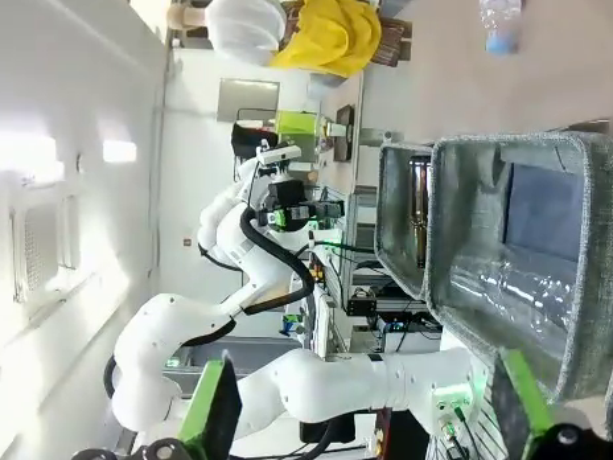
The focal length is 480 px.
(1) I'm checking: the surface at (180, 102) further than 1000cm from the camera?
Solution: nope
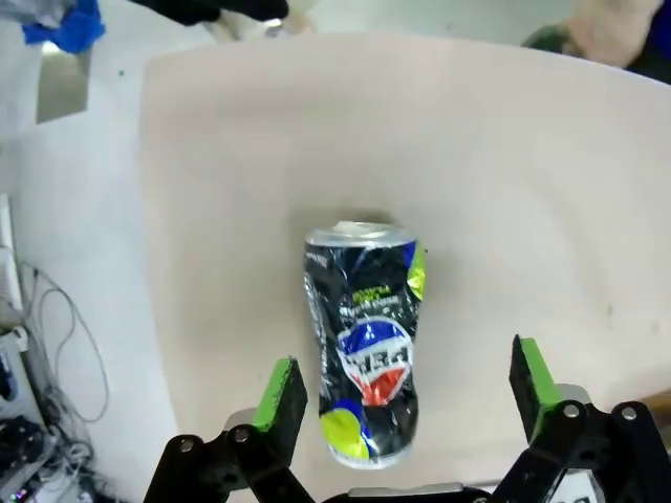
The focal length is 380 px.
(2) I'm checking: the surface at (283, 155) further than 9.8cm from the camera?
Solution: yep
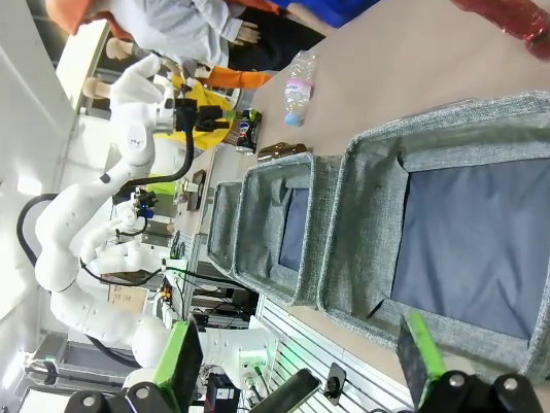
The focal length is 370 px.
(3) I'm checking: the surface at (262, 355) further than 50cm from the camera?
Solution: yep
